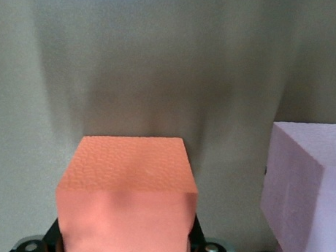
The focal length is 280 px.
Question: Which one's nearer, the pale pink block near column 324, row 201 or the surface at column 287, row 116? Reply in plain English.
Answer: From the camera's viewpoint, the closer of the pale pink block near column 324, row 201 and the surface at column 287, row 116 is the pale pink block near column 324, row 201.

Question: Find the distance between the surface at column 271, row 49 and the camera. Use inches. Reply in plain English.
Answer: Looking through the camera, the surface at column 271, row 49 is about 6.4 inches away.

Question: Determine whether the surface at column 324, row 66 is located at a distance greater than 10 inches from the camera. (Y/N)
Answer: N

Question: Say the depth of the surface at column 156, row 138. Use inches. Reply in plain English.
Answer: Seen from the camera, the surface at column 156, row 138 lies at a depth of 6.6 inches.

